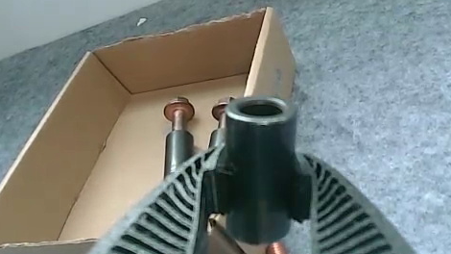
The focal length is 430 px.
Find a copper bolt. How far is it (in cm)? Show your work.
Pixel: (179, 112)
Edges: (172, 99), (186, 125)
Size in the image = √((186 - 172)² + (125 - 99)²) = 30 px
Physical size ≈ 2.1 cm
Distance = focal length × physical size / size in the image = 430 × 2.1 / 30 = 30.1 cm
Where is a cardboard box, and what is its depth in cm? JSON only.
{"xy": [92, 158], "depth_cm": 31.3}
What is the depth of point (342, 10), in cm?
34.5
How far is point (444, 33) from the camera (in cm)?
28.7
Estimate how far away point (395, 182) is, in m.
0.223
